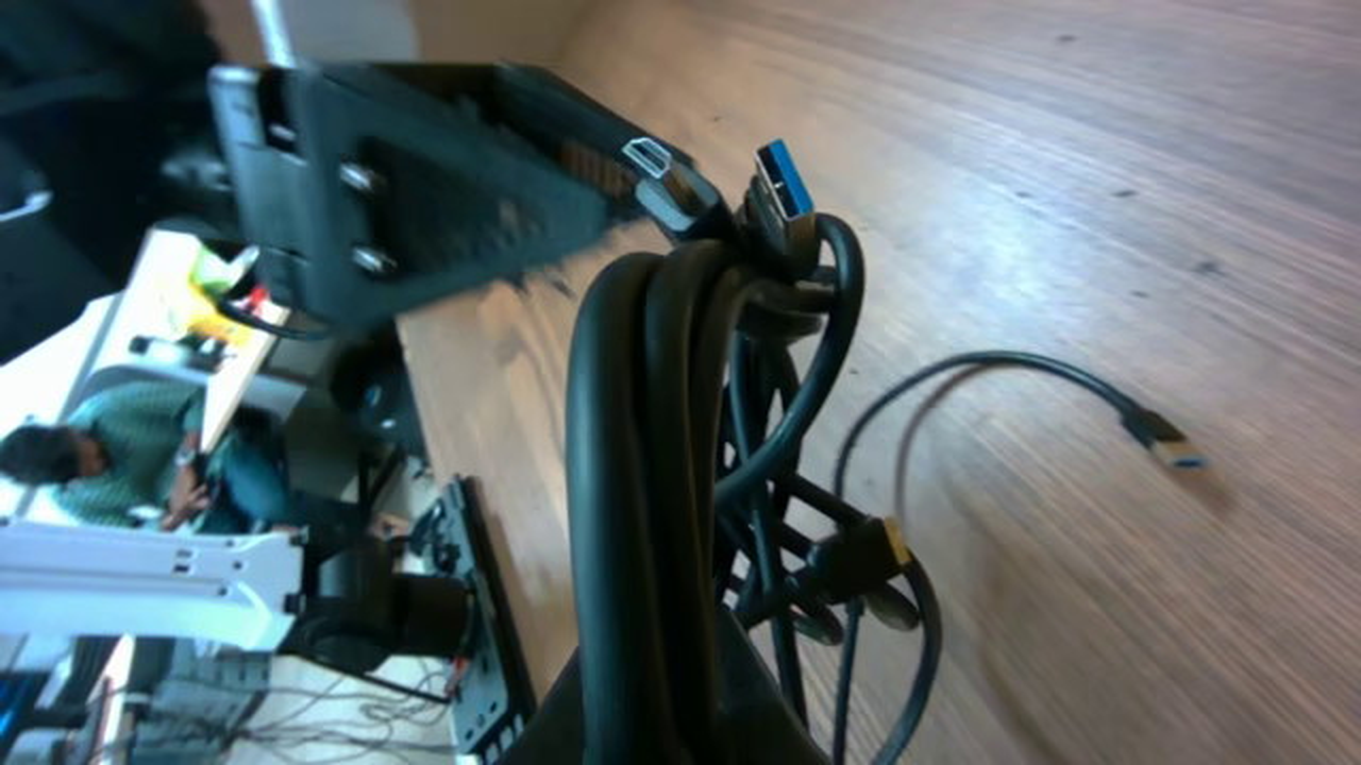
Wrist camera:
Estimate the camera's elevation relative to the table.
Roughly 0.328 m.
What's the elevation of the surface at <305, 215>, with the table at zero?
Roughly 0.292 m.
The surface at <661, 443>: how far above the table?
Roughly 0.279 m.
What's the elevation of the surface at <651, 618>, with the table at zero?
Roughly 0.278 m.
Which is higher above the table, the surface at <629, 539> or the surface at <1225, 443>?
The surface at <629, 539>.
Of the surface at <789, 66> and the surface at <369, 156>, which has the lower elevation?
The surface at <789, 66>.
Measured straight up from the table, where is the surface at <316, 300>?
Roughly 0.282 m.
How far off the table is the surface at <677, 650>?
Roughly 0.275 m.
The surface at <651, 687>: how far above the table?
Roughly 0.278 m.
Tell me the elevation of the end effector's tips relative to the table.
Roughly 0.256 m.
